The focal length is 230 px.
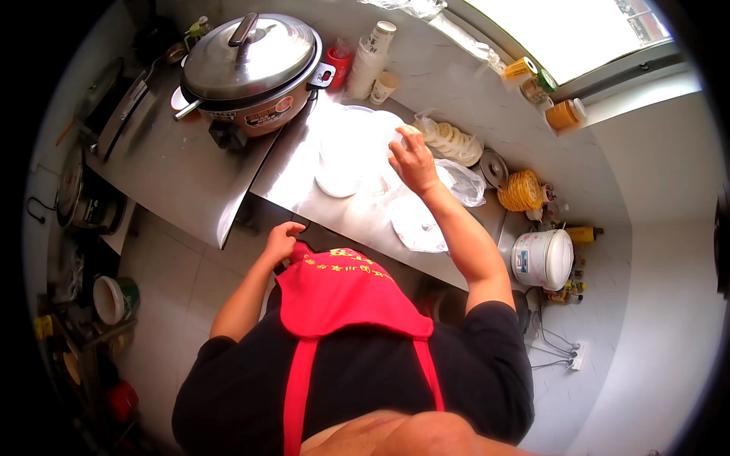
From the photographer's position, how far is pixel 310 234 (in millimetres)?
1248

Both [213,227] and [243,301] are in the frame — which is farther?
[213,227]

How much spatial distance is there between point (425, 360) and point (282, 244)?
0.418m

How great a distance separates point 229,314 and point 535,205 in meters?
1.123

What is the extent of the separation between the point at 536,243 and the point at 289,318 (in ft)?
3.354

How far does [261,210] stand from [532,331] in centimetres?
177.2

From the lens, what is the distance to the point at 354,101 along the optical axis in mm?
835

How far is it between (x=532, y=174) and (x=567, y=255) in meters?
0.405

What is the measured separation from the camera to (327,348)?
0.737 feet

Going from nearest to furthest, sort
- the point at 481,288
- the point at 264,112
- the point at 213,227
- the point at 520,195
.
the point at 481,288
the point at 264,112
the point at 213,227
the point at 520,195

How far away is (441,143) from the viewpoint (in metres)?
0.807

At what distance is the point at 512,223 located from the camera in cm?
102.0

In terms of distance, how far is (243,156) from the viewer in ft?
2.437

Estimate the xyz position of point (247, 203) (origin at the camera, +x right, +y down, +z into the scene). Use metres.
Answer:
(-0.748, -0.214, 1.182)

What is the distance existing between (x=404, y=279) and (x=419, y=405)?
4.899ft

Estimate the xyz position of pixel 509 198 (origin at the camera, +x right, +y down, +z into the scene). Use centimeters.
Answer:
(57.5, -18.4, 89.6)

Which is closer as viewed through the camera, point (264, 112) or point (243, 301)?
point (243, 301)

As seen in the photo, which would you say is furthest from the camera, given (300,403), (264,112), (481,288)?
(264,112)

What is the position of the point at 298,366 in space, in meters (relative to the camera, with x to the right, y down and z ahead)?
(-0.078, 0.124, 0.196)

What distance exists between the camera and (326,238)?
1.244 m

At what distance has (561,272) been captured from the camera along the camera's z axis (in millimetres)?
780

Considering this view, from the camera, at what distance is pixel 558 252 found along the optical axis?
77.7cm

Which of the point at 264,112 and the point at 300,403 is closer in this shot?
the point at 300,403
